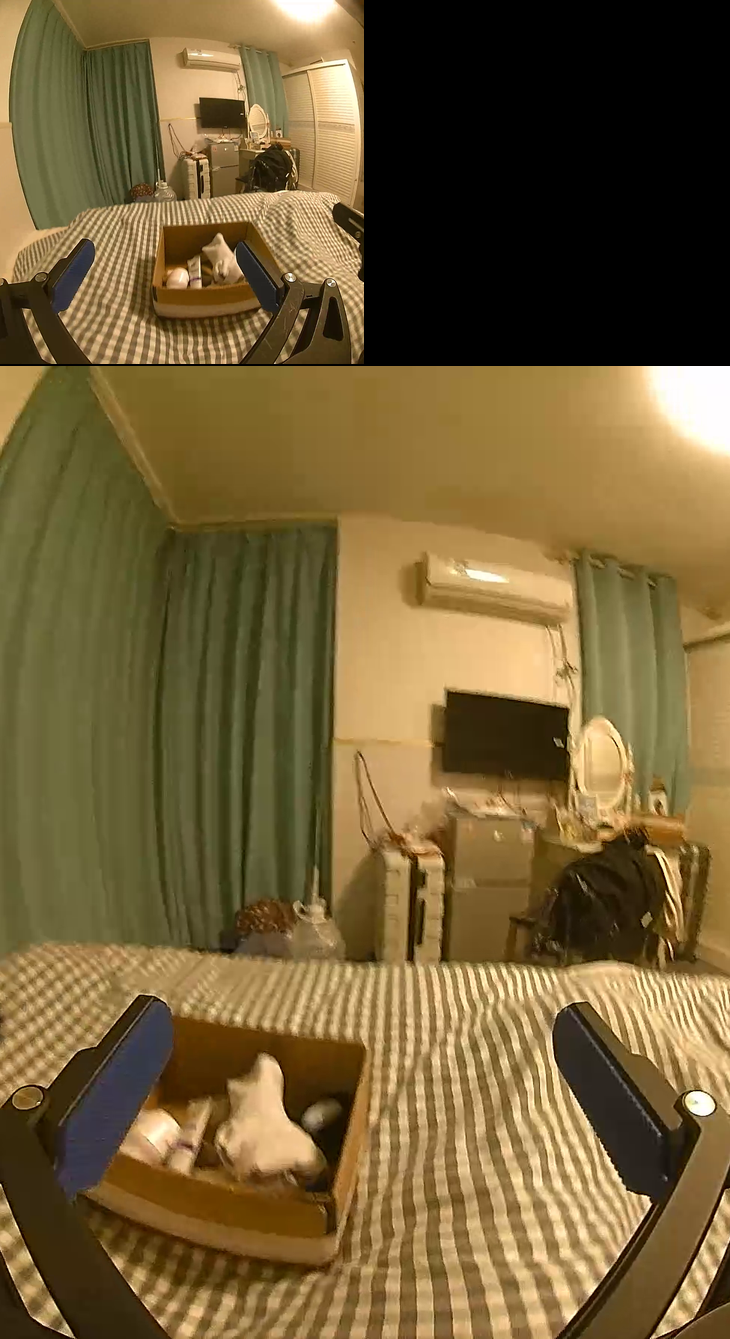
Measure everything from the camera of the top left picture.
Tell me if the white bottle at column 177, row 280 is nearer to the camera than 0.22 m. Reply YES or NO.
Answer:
NO
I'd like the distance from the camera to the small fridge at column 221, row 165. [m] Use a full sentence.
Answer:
The camera depth at the small fridge at column 221, row 165 is 2.09 m.
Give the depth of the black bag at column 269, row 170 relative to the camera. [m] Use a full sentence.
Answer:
The camera is separated from the black bag at column 269, row 170 by 1.39 m.
